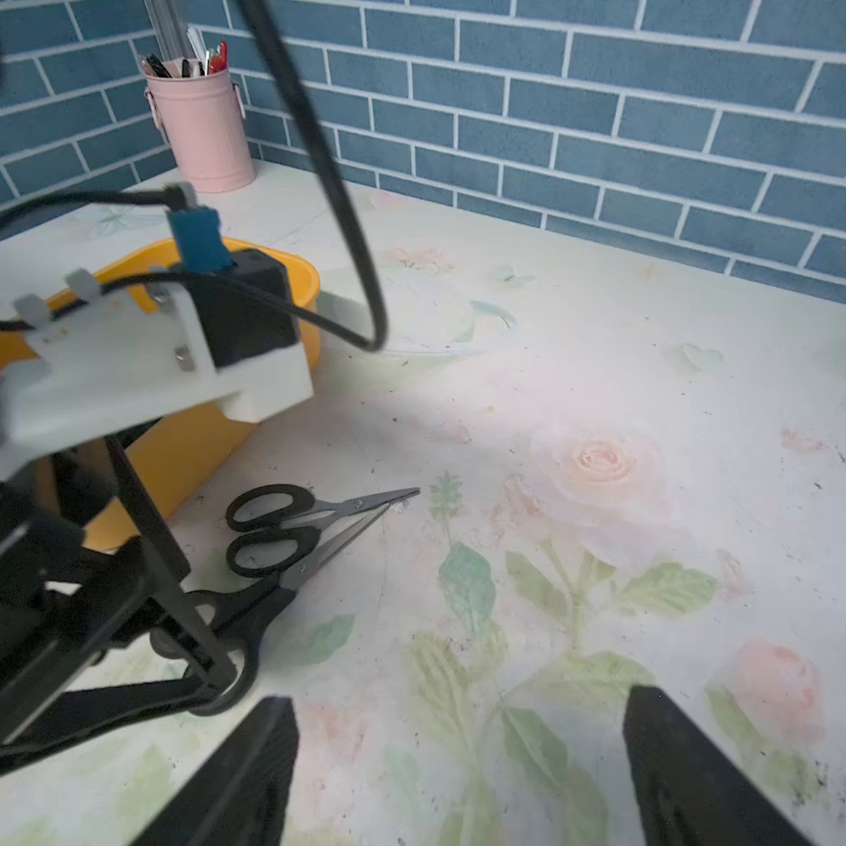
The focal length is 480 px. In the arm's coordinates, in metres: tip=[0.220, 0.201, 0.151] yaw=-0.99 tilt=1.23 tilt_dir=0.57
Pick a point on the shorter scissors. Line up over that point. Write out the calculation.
Shorter scissors: at (265, 530)
Where the gripper would land: (448, 827)
Gap right in the image ≈ -0.110 m
Gap up in the image ≈ 0.132 m
Image right, in the arm's axes = (cos(yaw), sin(yaw)) = (cos(-0.99), sin(-0.99)) = (0.549, -0.836)
Image up, in the arm's axes = (-sin(yaw), cos(yaw)) = (0.836, 0.549)
Move = gap right × image right + gap up × image up = -0.110 × (0.549, -0.836) + 0.132 × (0.836, 0.549) = (0.050, 0.164) m
Target = tip + move = (0.220, 0.201) + (0.050, 0.164) = (0.270, 0.365) m
Distance to move = √(0.050² + 0.164²) = 0.171 m
Lined up before the move (within 0.02 m)? 0.171 ≥ 0.02, so no
